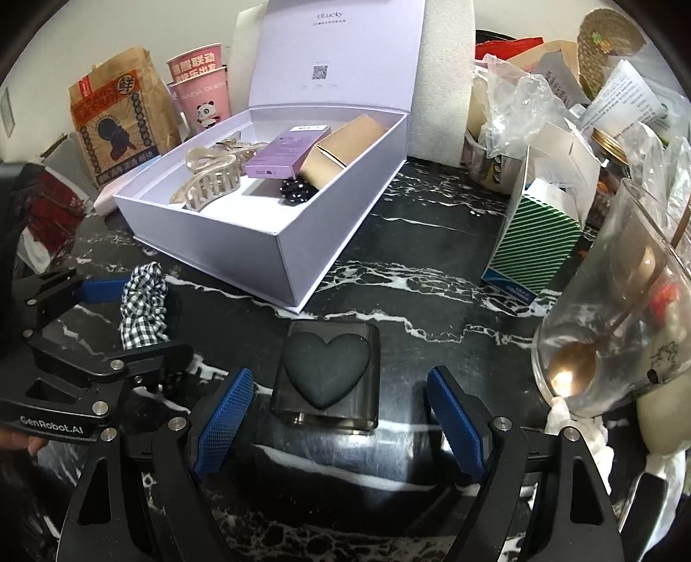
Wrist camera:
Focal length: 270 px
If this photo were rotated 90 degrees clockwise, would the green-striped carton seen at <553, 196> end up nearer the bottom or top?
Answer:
bottom
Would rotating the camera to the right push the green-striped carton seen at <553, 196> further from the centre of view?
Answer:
no
